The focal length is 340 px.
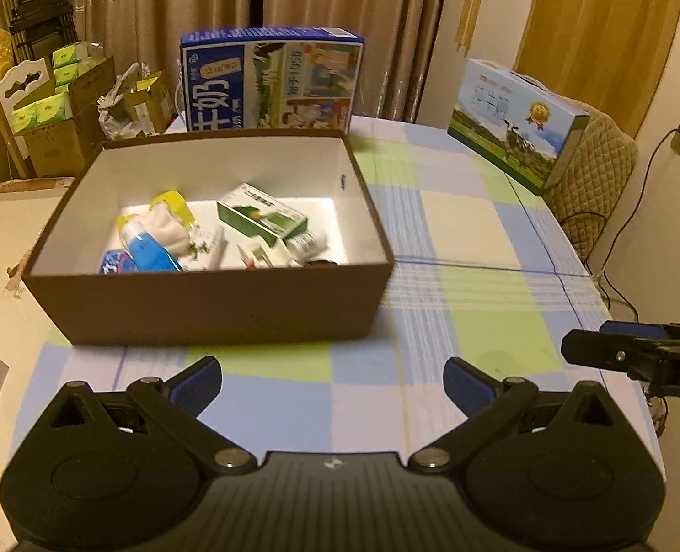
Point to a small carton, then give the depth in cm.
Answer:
[261, 216], 42.6 cm

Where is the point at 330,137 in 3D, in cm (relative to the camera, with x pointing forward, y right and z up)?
(43.4, -1.2, 18.7)

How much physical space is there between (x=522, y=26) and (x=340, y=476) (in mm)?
936

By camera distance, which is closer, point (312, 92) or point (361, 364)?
point (361, 364)

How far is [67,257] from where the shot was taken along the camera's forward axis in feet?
0.963

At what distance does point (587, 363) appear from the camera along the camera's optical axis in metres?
0.154

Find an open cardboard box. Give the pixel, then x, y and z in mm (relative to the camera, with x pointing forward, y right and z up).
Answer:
(213, 303), at (276, -107, -23)

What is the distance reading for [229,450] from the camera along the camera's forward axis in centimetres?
6.1

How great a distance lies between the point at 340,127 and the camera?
1.854ft

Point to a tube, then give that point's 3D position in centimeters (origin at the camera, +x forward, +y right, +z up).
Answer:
(147,255), at (32.2, -20.4, 2.2)

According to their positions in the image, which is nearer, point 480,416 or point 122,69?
point 480,416

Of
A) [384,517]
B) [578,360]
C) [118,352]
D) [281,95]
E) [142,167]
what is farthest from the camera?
[281,95]

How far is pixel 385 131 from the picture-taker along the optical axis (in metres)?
0.714

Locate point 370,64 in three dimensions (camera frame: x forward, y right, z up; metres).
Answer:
(1.389, 0.147, 0.999)

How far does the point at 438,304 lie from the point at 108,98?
1.226 m

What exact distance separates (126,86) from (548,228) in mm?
1366

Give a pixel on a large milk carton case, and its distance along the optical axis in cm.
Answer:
[270, 79], 45.1 cm

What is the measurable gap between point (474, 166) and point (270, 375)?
1.968ft

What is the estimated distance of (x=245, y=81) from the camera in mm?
439

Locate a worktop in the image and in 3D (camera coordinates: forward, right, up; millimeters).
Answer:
(456, 225), at (521, 186, 81)

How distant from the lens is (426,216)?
0.525 meters

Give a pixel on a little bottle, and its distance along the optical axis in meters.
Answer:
(307, 243), 0.413 meters

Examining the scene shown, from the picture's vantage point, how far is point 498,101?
0.606m
